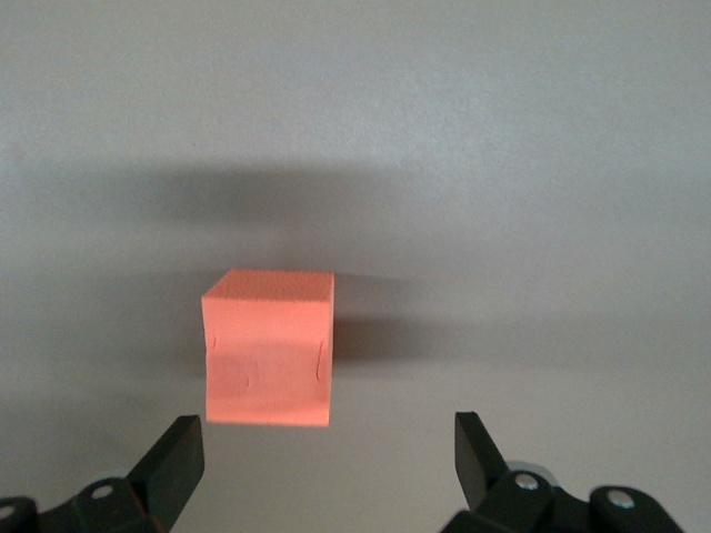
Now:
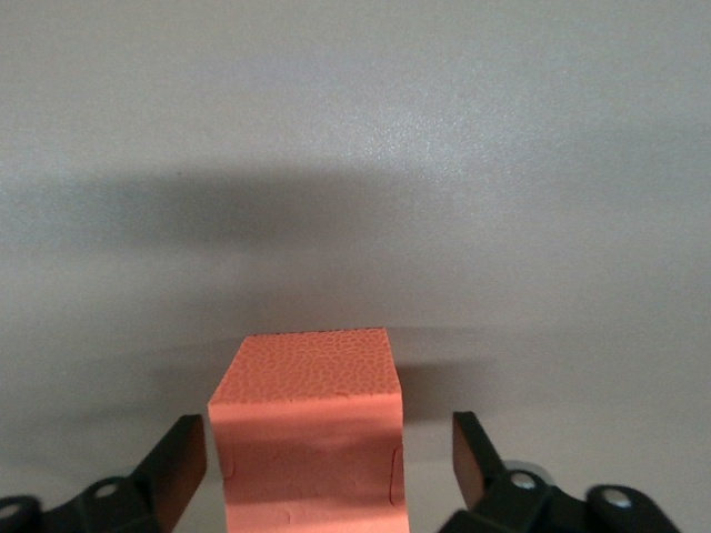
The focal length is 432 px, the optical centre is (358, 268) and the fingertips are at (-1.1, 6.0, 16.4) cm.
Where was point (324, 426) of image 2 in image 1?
[277, 319]
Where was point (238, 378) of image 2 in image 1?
[223, 287]
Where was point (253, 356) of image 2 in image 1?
[235, 278]
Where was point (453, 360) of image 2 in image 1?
[408, 318]
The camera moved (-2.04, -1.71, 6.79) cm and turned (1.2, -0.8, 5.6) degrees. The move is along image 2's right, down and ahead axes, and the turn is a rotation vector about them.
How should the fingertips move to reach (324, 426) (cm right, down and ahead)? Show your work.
Same point in image 1: (277, 319)
Lens distortion: small
Corrected for the turn = (277, 319) rotated by (-1.2, 0.8, -5.6) degrees = (289, 335)
Shift in y = 335 - 426 = -91 px
Pixels from centre = 335 - 268 = 67 px
Depth = (focal length × move down - pixels from centre × move ahead) / shift = (432 × (-1.71) - 67 × 6.79) / (-91) = (-738.72 - 454.93) / (-91) = -1193.65 / (-91) = 13.1 cm
Right of the camera = (x - centre x) × depth / focal length = (324 - 358) × 13.1 / 432 = -1.0 cm
Down from the camera = (y - centre y) × depth / focal length = (426 - 268) × 13.1 / 432 = 4.8 cm
Offset = (right, down, depth) - fingertips = (-1.0, 4.8, 13.1) - (-1.1, 6.0, 16.4) = (0.1, -1.2, -3.3) cm
Between the fingers? maybe
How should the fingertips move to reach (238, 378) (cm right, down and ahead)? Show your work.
Same point in image 1: (223, 287)
Lens distortion: small
Corrected for the turn = (223, 287) rotated by (-1.2, 0.8, -5.6) degrees = (232, 309)
Shift in y = 309 - 378 = -69 px
Pixels from centre = 309 - 268 = 41 px
Depth = (focal length × move down - pixels from centre × move ahead) / shift = (432 × (-1.71) - 41 × 6.79) / (-69) = (-738.72 - 278.39) / (-69) = -1017.11 / (-69) = 14.7 cm
Right of the camera = (x - centre x) × depth / focal length = (238 - 358) × 14.7 / 432 = -4.1 cm
Down from the camera = (y - centre y) × depth / focal length = (378 - 268) × 14.7 / 432 = 3.7 cm
Offset = (right, down, depth) - fingertips = (-4.1, 3.7, 14.7) - (-1.1, 6.0, 16.4) = (-3.0, -2.3, -1.7) cm
Between the fingers? no
